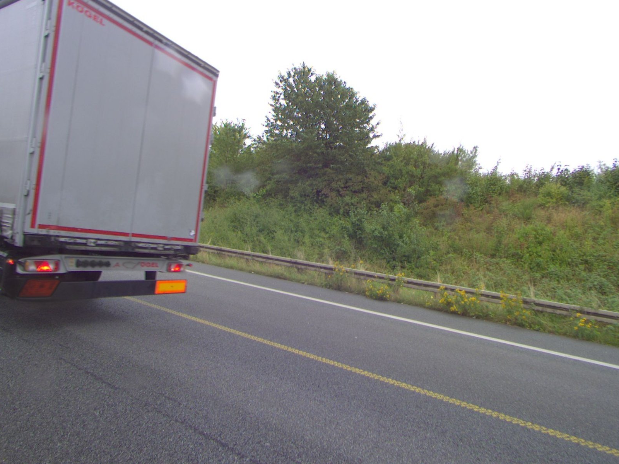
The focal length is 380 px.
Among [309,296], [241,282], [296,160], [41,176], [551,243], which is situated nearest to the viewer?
[41,176]

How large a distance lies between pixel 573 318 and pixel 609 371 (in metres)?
4.25

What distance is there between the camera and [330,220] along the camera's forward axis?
20178 mm

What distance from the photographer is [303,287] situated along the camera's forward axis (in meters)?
12.6

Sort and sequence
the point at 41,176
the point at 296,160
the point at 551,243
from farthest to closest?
the point at 296,160
the point at 551,243
the point at 41,176

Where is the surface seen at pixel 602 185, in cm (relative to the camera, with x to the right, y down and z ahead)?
(1399, -211, 1827)

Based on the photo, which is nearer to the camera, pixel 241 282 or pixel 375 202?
pixel 241 282

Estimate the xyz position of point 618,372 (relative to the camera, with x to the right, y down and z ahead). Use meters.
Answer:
(5.37, 2.35, 6.59)

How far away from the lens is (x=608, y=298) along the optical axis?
12.0 meters

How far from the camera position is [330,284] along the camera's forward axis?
1341 centimetres

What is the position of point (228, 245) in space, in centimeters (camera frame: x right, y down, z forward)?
(-399, 65, 1888)

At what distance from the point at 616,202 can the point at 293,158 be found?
53.2ft

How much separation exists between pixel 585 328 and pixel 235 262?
472 inches

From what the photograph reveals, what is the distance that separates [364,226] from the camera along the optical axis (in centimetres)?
1865

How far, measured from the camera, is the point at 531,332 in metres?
9.42

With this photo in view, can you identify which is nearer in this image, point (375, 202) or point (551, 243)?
point (551, 243)

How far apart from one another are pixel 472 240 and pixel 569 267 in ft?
11.8

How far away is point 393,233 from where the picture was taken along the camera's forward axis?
1932cm

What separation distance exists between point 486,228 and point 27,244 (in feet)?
59.8

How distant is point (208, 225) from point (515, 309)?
8.44 meters

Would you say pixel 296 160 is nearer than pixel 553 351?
No

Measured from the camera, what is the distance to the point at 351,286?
42.4 ft

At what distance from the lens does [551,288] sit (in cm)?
1342
